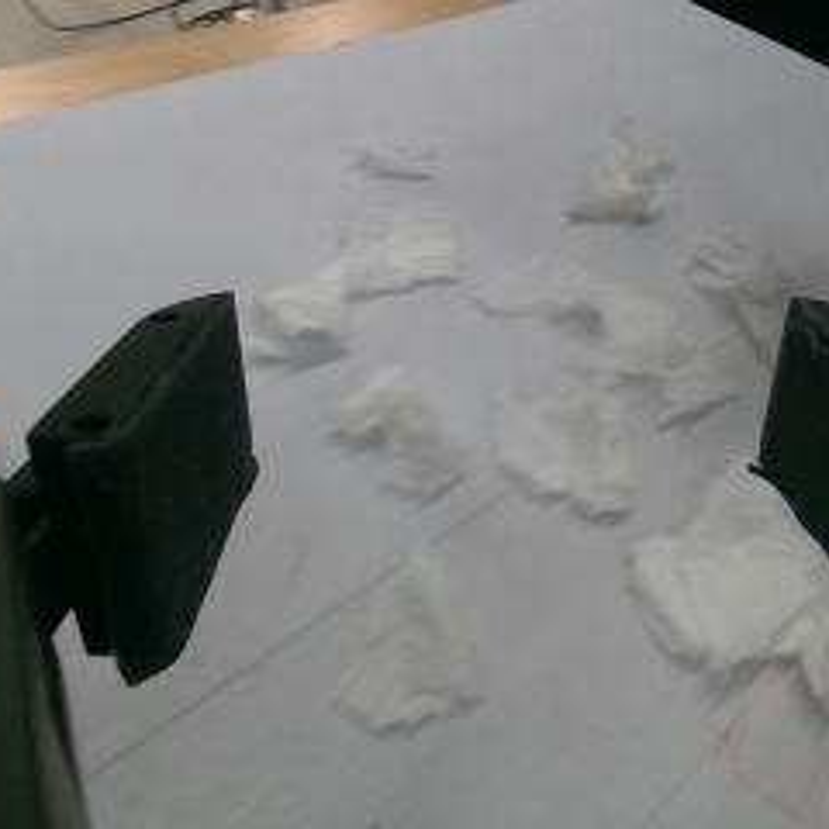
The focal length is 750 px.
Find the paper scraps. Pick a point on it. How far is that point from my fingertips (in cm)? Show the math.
Where the fingertips would meet: at (496, 382), depth ≈ 10.8 cm
Paper scraps: at (561, 436), depth ≈ 25.7 cm
Forward = object depth − fingertip depth = 25.7 − 10.8 = 14.9 cm
Right of the fingertips ≈ 2.9 cm
Down from the fingertips ≈ 1.2 cm
Distance = √(forward² + right² + down²) = √(14.9² + 2.9² + 1.2²) = 15.2 cm
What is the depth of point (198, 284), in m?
0.291
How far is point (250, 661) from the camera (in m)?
0.197
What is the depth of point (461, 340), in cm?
28.7
